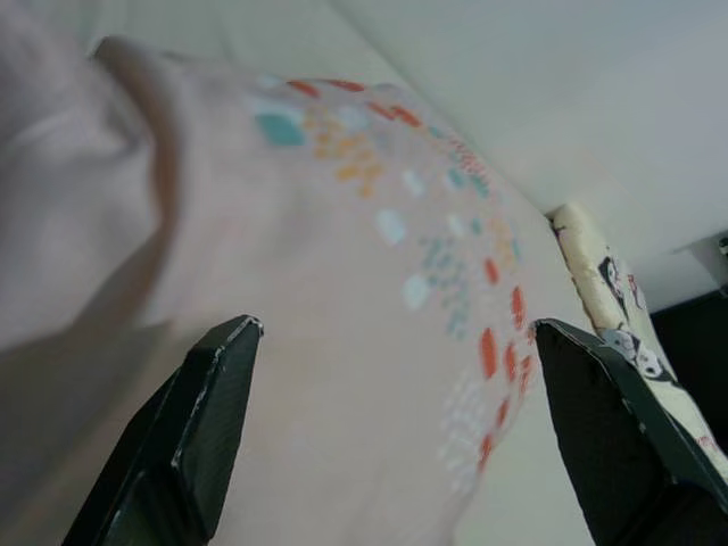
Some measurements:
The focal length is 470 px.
Find the difference in distance from the camera, the spot at [477, 262] versus the spot at [598, 507].
Answer: around 21.3 centimetres
Find the difference in distance from the camera, the spot at [181, 334] versus the spot at [130, 465].
Answer: around 5.0 centimetres
Find the difference in distance from the camera, the spot at [338, 300] versus the spot at [305, 387].
Answer: around 2.6 centimetres
Please report the distance between the lens and the spot at [386, 444].
Answer: around 17.7 centimetres
How far from the spot at [130, 465] is the spot at [598, 507]?
Answer: around 8.0 centimetres
Measure how far the spot at [338, 300] and the spot at [477, 262] are from each other.
Answer: around 14.7 centimetres
